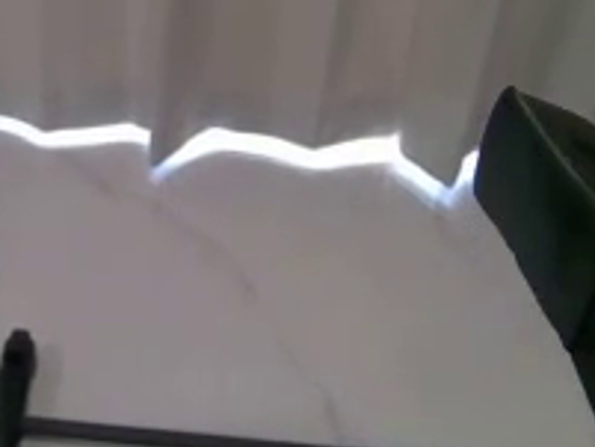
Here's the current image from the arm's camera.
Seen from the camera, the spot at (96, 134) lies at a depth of 1.45 m.
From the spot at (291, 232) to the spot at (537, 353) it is 0.33 m.
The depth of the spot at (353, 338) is 1.23 m.
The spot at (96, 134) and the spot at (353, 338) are 0.51 m apart.
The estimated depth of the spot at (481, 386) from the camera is 1.21 m.
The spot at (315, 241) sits 1.37 m from the camera.
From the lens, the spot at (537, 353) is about 1.27 m away.
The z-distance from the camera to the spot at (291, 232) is 1.37 m.
